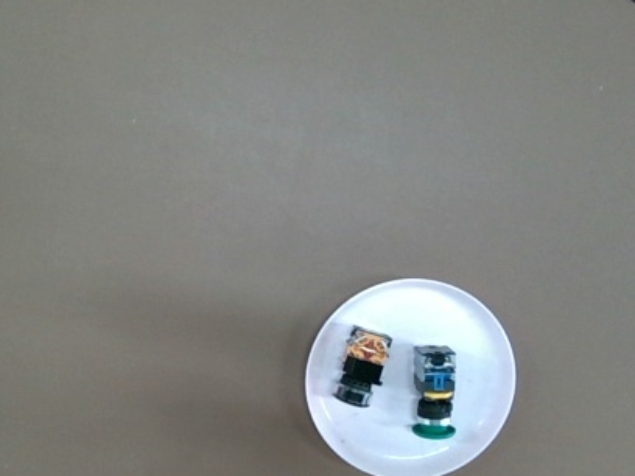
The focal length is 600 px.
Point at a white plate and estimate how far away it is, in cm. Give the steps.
Position in the image: (414, 310)
Edges: (305, 379), (514, 379)
Size in pixels = 514 - 305 = 209 px
True size ~ 18.6 cm
Distance from the camera = focal length * true size / size in pixels = 600 * 18.6 / 209 = 53.4 cm
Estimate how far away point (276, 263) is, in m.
0.542
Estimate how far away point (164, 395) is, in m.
0.566
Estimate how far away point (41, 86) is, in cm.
52.4
